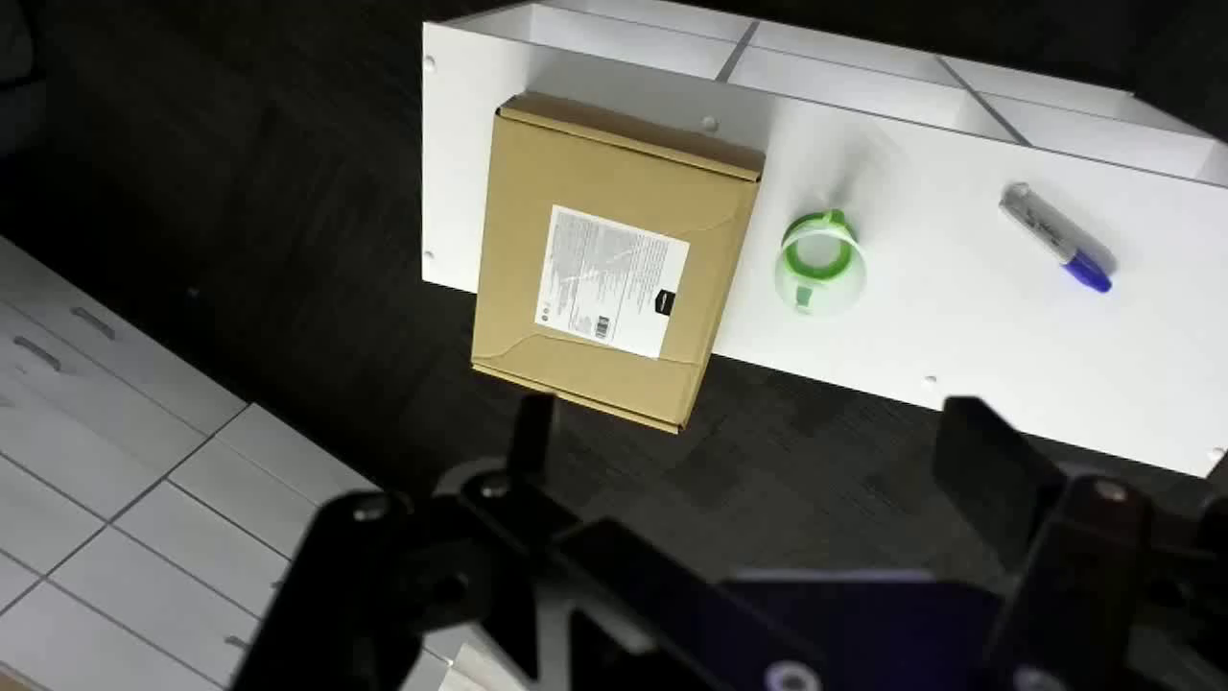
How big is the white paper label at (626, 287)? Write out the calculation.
Actual size ≈ 13.8 cm
Endpoints: (544, 265), (673, 300)
Apparent size = sqrt((673 - 544)^2 + (300 - 265)^2) = 134 px
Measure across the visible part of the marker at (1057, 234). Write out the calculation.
Actual size ≈ 13.5 cm
Endpoints: (1007, 187), (1111, 286)
Apparent size = sqrt((1111 - 1007)^2 + (286 - 187)^2) = 144 px
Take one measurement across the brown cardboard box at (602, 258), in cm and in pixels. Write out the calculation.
Actual size ≈ 25.2 cm
Endpoints: (486, 224), (725, 294)
Apparent size = sqrt((725 - 486)^2 + (294 - 224)^2) = 249 px
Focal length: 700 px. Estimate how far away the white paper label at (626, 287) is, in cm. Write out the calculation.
Distance from the camera = focal length * actual size / apparent size = 700 * 13.8 / 134 = 72.1 cm
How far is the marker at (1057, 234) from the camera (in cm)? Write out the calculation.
Distance from the camera = focal length * actual size / apparent size = 700 * 13.5 / 144 = 65.6 cm
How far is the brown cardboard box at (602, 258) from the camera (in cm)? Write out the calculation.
Distance from the camera = focal length * actual size / apparent size = 700 * 25.2 / 249 = 70.8 cm
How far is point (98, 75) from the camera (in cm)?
154.7
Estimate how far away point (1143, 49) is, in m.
1.068
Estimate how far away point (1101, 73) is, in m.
1.096
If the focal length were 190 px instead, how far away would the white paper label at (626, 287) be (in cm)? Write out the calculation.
Distance from the camera = focal length * actual size / apparent size = 190 * 13.8 / 134 = 19.6 cm
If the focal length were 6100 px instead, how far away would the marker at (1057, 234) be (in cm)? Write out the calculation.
Distance from the camera = focal length * actual size / apparent size = 6100 * 13.5 / 144 = 571.9 cm
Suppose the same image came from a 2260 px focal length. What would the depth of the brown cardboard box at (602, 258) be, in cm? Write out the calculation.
Distance from the camera = focal length * actual size / apparent size = 2260 * 25.2 / 249 = 228.7 cm
